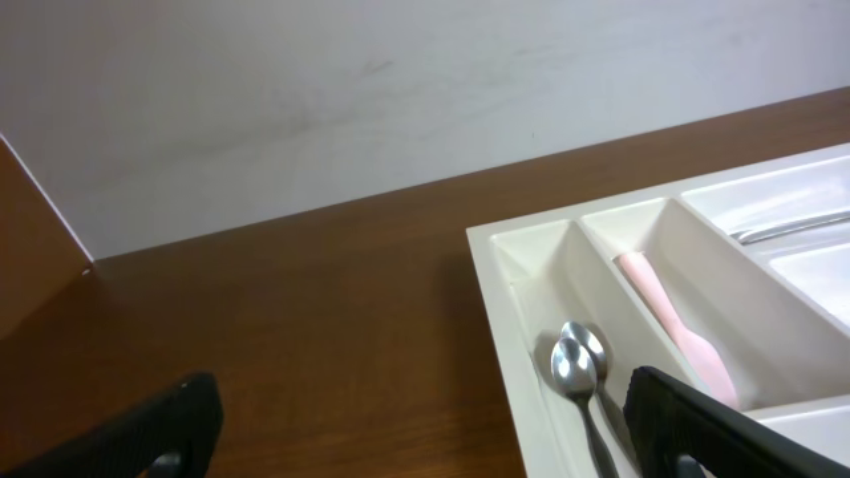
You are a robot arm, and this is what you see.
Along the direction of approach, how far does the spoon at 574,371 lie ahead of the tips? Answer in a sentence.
The fingertips would come level with the spoon at 574,371 after a forward move of 13.7 cm.
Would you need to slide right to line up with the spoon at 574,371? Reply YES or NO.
YES
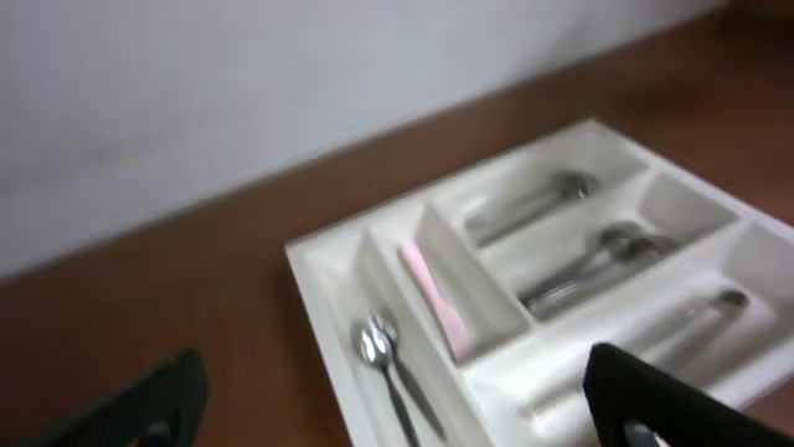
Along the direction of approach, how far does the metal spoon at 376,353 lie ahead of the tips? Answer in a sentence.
The fingertips would come level with the metal spoon at 376,353 after a forward move of 21.8 cm.
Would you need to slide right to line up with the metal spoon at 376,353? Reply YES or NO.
NO
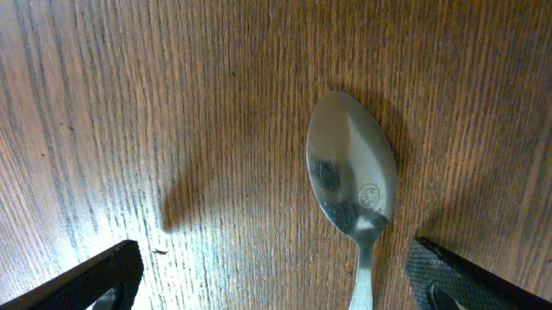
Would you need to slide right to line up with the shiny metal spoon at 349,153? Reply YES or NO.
YES
